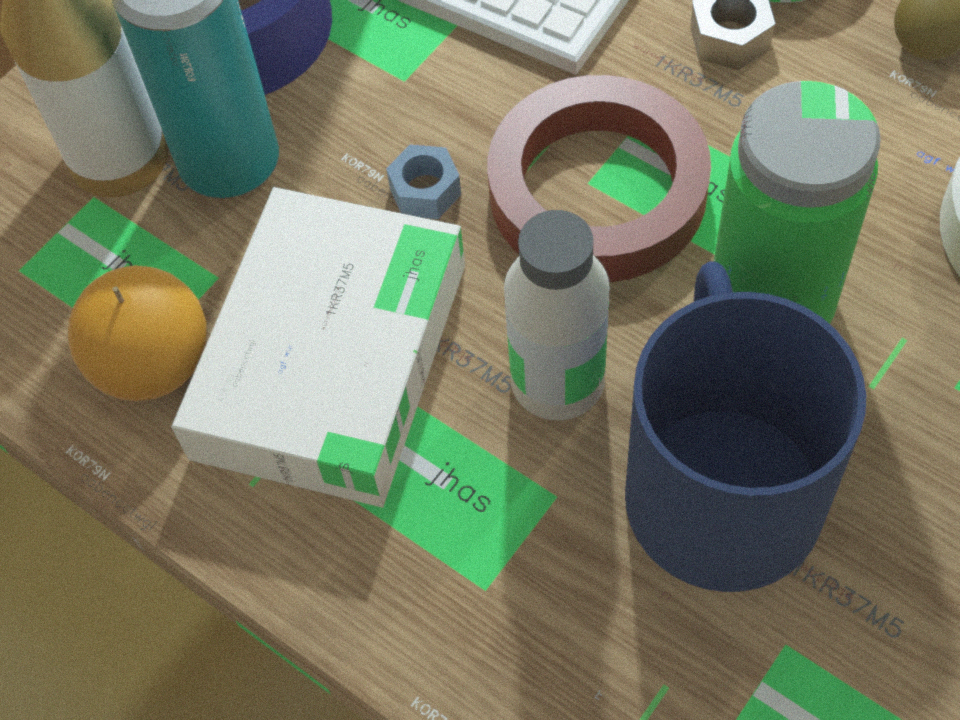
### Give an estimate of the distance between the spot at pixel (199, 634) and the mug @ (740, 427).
82.9 centimetres

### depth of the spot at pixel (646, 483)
58.8 centimetres

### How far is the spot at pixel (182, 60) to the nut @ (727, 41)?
28.1 centimetres

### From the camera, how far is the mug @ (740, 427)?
66.5 centimetres

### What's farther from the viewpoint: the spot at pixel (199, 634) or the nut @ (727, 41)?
the spot at pixel (199, 634)

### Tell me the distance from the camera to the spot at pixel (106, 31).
66.6 centimetres

